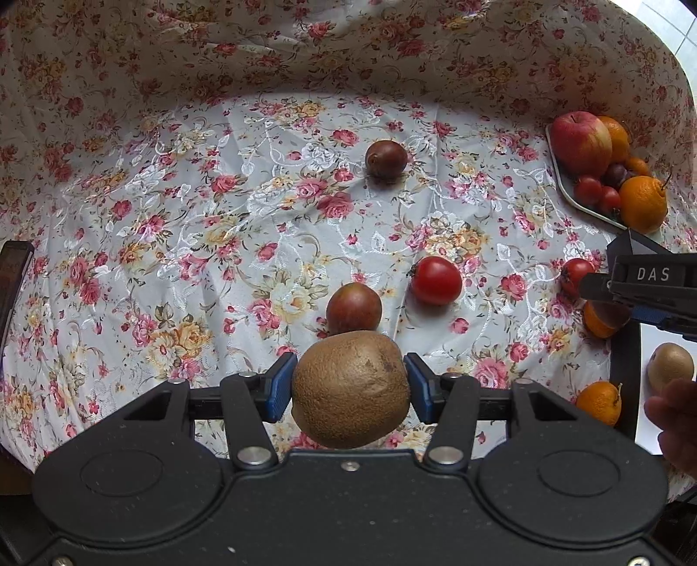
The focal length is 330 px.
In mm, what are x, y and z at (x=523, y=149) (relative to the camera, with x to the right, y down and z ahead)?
(200, -156, 317)

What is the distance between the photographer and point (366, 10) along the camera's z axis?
0.831 ft

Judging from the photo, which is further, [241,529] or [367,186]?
[367,186]

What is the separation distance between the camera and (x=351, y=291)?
0.208 metres

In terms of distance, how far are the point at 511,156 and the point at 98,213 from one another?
447 millimetres

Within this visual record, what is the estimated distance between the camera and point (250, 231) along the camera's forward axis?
0.251m

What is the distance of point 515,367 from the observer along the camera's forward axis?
0.720 ft

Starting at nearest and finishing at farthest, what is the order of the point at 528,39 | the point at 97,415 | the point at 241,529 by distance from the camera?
the point at 241,529
the point at 97,415
the point at 528,39

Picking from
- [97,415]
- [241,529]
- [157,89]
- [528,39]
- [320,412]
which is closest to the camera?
[241,529]

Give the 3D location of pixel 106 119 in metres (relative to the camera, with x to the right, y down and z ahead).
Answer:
(-0.315, -0.211, 0.288)

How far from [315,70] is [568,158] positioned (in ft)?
1.018

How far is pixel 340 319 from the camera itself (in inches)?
7.94

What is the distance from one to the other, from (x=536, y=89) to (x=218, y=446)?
0.488m

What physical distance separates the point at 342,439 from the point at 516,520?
0.267 ft

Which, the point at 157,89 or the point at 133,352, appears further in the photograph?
the point at 157,89

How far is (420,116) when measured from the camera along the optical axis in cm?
32.1

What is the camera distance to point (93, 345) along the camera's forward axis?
0.672 ft

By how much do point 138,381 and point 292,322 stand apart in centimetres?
13.0

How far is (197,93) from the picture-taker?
323 mm

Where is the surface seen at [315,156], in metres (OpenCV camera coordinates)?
(-0.034, -0.119, 0.288)

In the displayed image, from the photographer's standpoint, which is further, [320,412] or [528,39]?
[528,39]

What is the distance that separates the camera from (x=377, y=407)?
0.366 feet

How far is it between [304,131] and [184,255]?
170 mm
